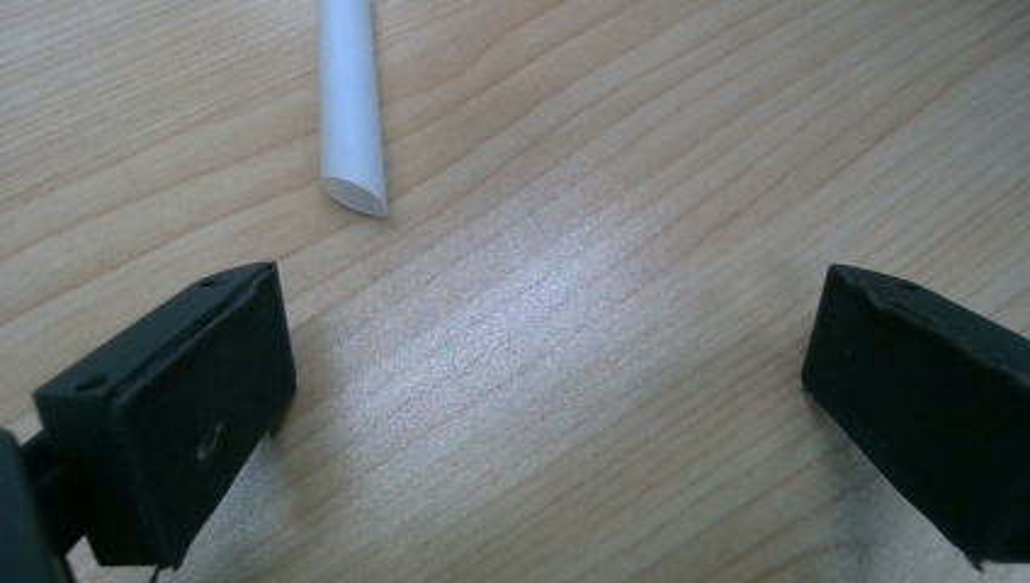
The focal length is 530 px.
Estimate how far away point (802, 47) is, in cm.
12.9
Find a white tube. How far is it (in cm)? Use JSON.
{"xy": [353, 134], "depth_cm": 10.5}
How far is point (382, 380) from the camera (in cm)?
9.6
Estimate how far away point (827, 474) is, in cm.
9.1
